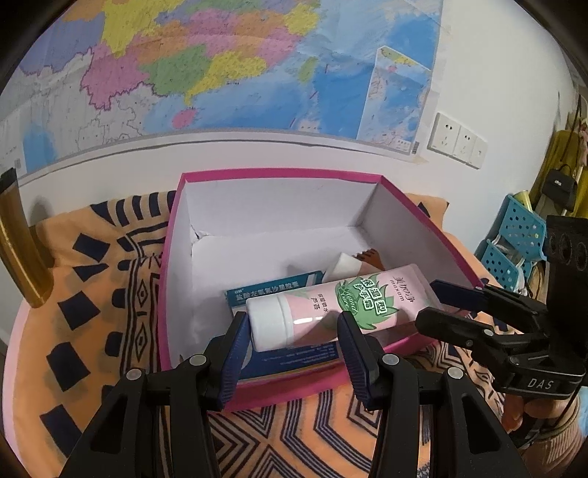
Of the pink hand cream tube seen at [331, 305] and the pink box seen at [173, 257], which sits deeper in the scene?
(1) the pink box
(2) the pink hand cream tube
1
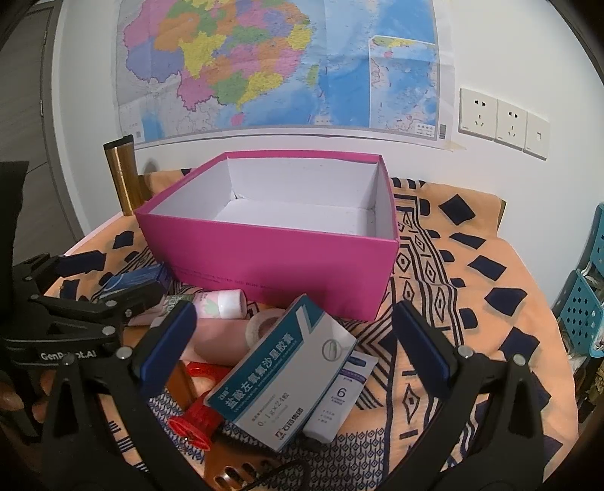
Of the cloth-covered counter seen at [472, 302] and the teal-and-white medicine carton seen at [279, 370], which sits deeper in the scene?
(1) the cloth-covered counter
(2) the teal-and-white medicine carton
1
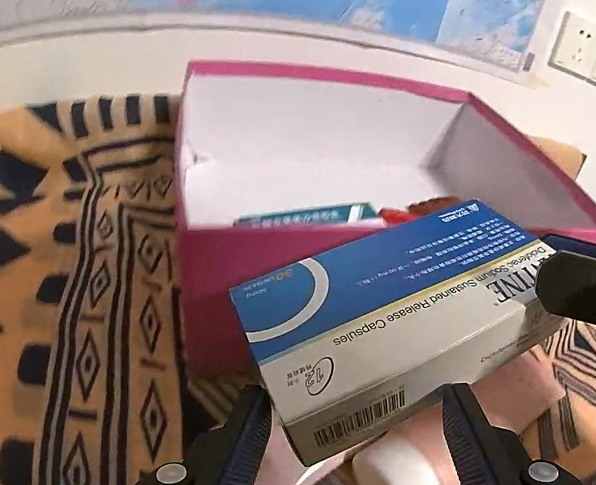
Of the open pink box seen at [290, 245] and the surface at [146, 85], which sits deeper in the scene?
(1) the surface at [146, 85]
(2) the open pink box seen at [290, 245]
1
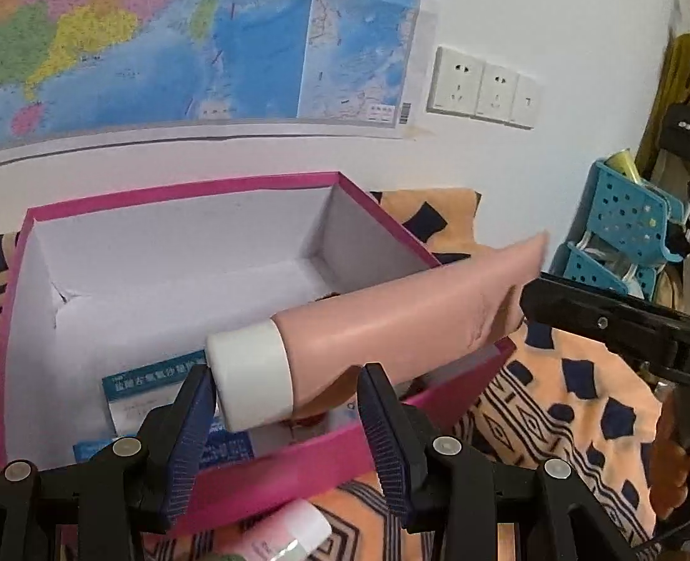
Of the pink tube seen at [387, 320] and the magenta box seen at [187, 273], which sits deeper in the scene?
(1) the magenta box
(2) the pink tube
1
